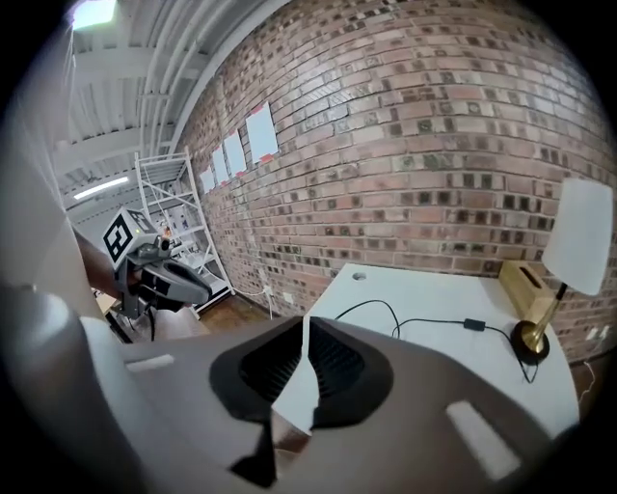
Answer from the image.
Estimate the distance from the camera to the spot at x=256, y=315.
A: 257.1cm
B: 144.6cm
B
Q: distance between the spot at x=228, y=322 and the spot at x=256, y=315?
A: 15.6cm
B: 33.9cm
B
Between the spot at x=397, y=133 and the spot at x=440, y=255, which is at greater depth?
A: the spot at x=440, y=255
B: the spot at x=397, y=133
A
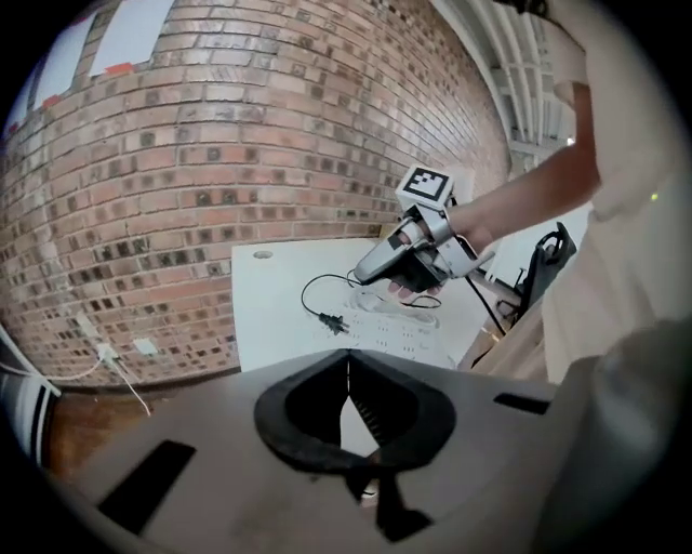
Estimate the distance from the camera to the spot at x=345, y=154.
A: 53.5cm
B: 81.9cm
A
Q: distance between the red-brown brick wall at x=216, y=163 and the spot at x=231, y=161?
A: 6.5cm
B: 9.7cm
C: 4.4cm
C
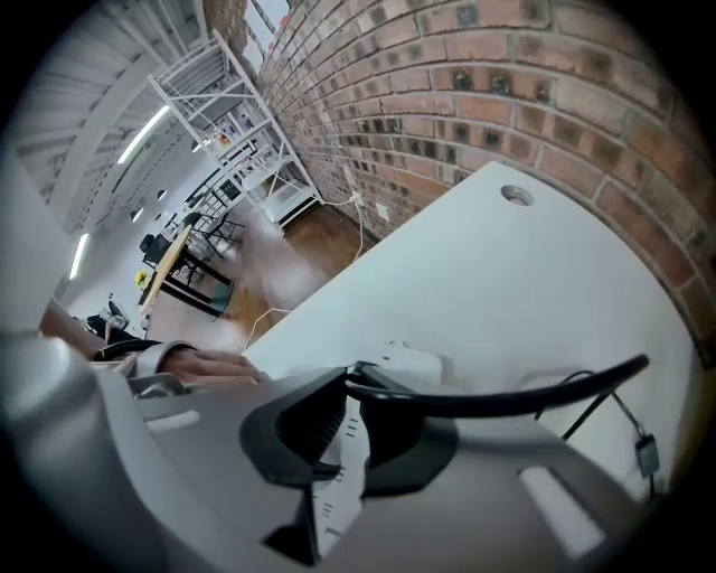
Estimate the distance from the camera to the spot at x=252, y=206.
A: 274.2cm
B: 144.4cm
A
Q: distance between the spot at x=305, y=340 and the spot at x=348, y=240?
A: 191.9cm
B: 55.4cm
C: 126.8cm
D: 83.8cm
C
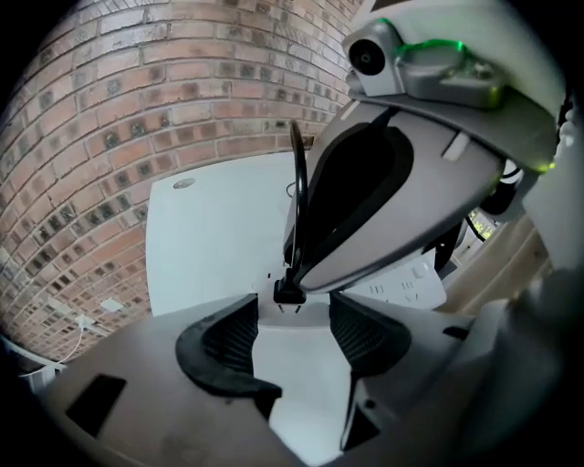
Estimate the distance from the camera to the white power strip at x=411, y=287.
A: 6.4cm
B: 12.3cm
B
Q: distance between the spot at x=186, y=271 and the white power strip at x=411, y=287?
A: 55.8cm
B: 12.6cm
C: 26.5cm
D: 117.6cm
C
